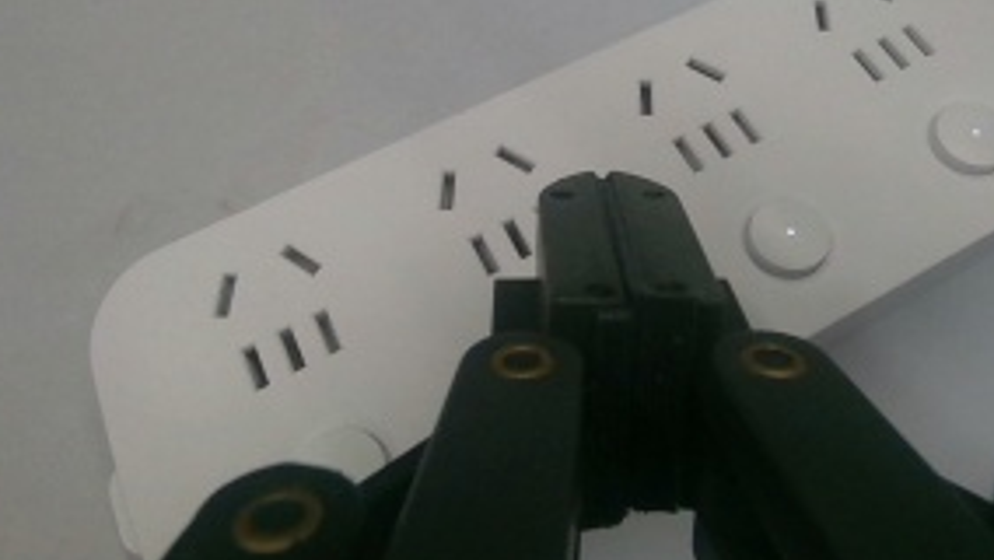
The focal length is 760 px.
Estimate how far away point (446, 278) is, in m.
0.13
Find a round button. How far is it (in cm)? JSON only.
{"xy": [789, 236], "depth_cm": 13.2}
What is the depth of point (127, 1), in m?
0.20
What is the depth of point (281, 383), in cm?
12.3
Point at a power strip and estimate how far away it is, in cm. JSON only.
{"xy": [358, 243], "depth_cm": 13.4}
